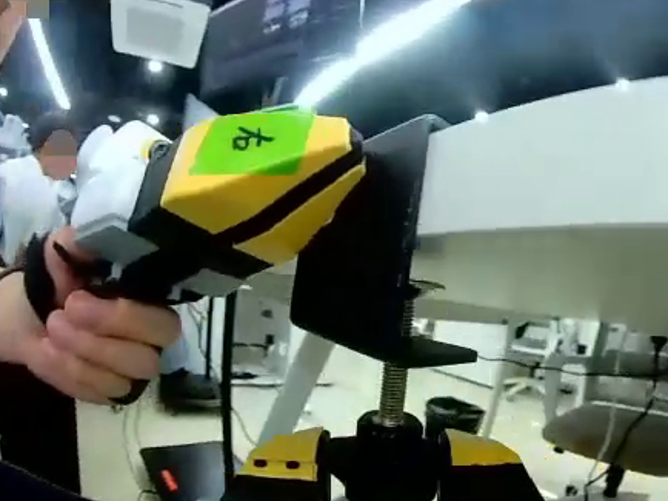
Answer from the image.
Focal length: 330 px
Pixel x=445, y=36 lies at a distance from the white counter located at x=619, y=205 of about 3.049 meters.
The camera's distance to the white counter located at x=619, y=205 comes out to 0.033 meters.
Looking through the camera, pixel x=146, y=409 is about 1.197 meters away.
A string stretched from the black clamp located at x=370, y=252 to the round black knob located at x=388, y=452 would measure 0.062 meters.
